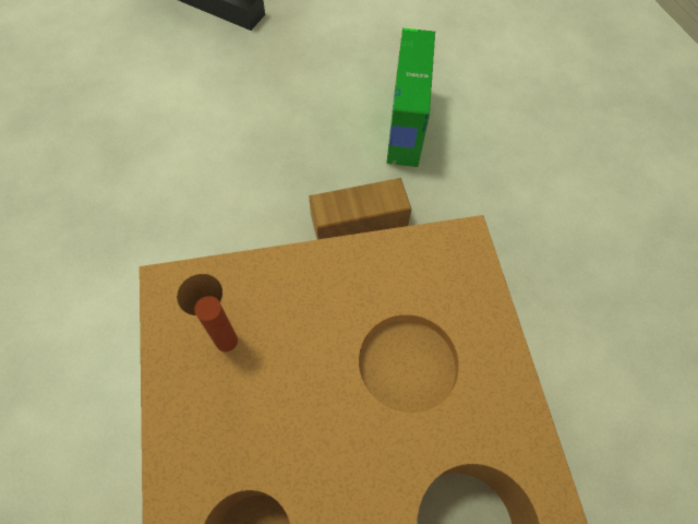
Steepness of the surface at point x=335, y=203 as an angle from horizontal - 0°
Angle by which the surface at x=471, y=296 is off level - 0°
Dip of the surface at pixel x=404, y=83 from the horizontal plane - 1°
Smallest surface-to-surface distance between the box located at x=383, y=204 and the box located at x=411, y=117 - 23 millimeters
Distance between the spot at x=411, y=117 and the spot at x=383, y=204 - 50 millimeters
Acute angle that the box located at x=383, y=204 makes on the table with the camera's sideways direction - 14°
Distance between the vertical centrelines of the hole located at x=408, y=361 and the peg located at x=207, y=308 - 82 millimeters
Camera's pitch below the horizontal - 63°
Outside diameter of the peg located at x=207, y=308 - 10 millimeters
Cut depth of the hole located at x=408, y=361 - 8 millimeters
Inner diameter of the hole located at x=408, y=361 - 45 millimeters
